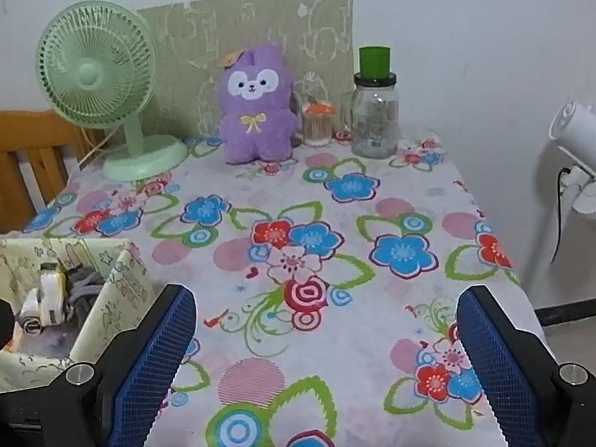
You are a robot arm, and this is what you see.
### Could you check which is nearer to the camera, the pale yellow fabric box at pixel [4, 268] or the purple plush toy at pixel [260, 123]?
The pale yellow fabric box, it seems.

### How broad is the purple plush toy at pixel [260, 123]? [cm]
It measures about 12.3 centimetres.

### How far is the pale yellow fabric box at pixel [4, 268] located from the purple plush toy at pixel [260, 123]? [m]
The distance is about 0.469 metres.

